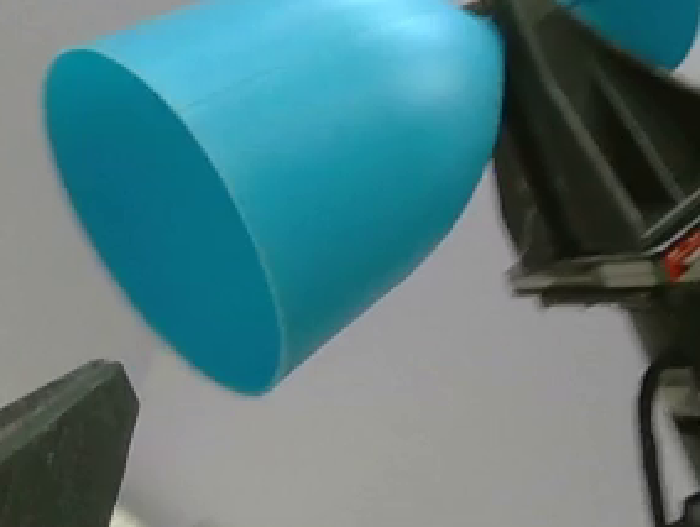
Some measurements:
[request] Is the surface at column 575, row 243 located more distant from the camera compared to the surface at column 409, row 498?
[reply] No
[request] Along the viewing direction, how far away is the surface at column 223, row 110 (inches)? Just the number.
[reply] 7.3
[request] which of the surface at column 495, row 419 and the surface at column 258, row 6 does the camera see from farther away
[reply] surface at column 495, row 419
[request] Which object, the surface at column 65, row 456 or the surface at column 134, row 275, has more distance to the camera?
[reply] surface at column 134, row 275
